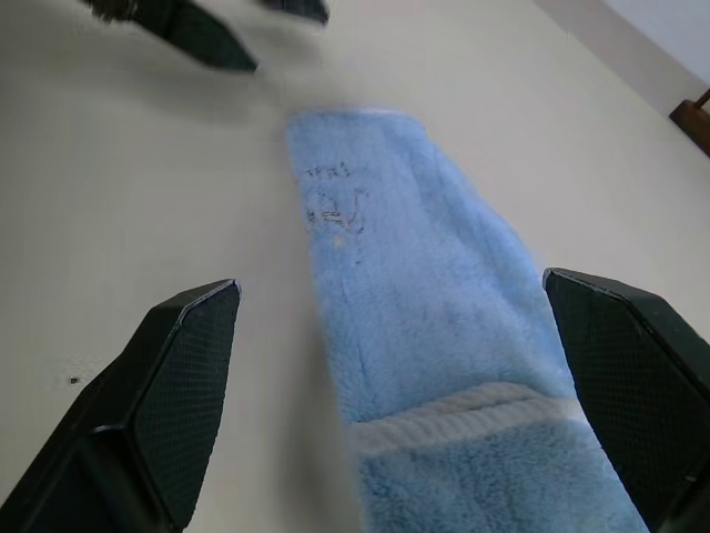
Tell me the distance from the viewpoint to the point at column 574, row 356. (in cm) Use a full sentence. The estimated depth of the point at column 574, row 356 from the camera is 9.1 cm.
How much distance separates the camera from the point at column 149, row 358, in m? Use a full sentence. In this image, the depth of the point at column 149, row 358 is roughly 0.064 m.
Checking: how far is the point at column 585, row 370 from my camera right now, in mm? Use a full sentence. Relative to the camera, the point at column 585, row 370 sits at a depth of 86 mm.
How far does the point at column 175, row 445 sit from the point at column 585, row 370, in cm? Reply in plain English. Straight-line distance, the point at column 585, row 370 to the point at column 175, row 445: 7.6 cm.
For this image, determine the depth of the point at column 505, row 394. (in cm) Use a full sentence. The point at column 505, row 394 sits 17.4 cm from the camera.
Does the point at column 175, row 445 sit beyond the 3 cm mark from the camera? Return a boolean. true
